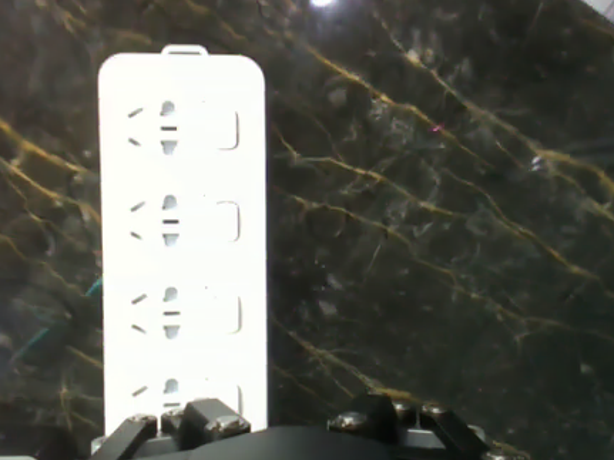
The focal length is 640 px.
1. how far away is the surface at (609, 195) from the camera in this shot
Report lengths in metres.
0.337 m
2. What is the depth value of the power strip at (183, 234), in metres?
0.289 m
3. From this vantage point, how far off is the surface at (33, 285), in metres?
0.312 m
